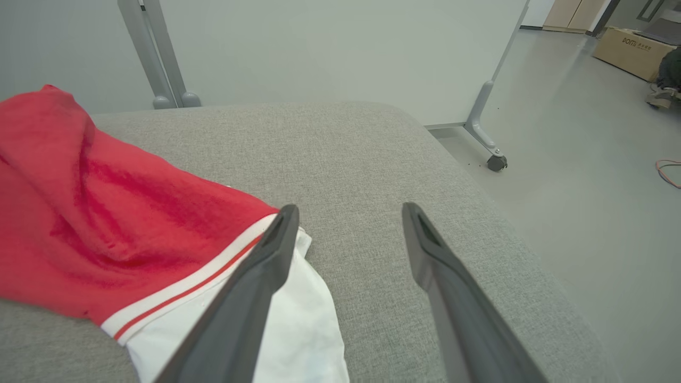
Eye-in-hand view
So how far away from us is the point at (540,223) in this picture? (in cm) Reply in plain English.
Measured from the camera, the point at (540,223) is 86.3 centimeters away.
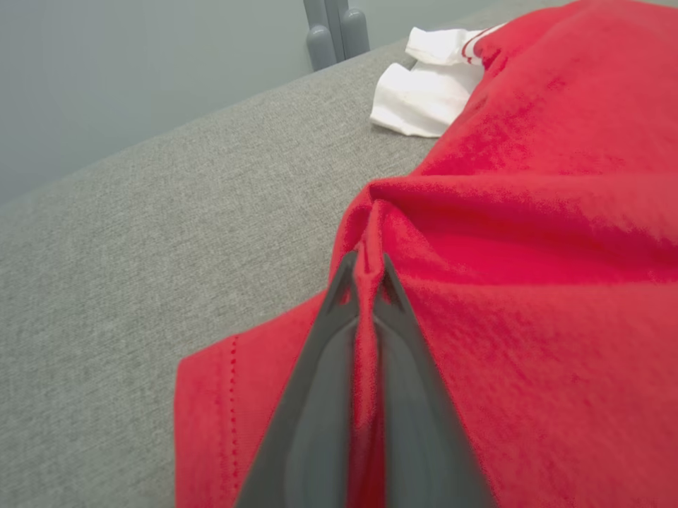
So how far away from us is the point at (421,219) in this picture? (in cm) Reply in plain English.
Measured from the camera, the point at (421,219) is 12.5 centimeters away.
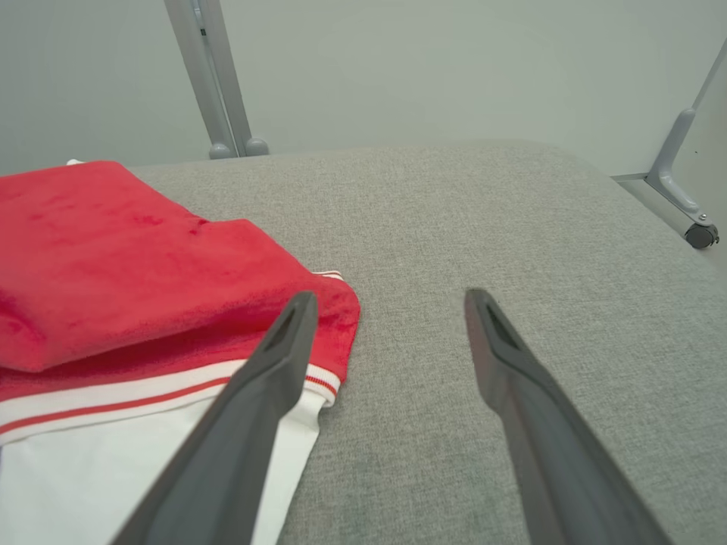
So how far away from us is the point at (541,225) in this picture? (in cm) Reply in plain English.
Measured from the camera, the point at (541,225) is 28.7 centimeters away.
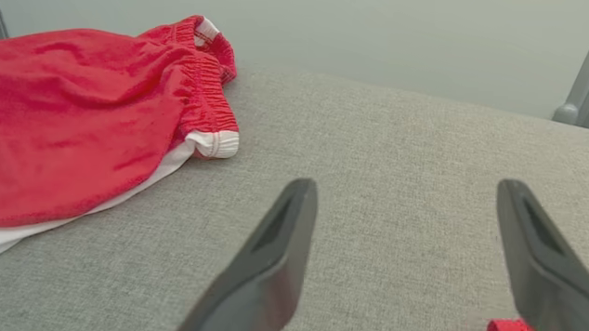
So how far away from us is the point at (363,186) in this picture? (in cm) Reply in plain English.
Measured from the camera, the point at (363,186) is 29.2 centimeters away.
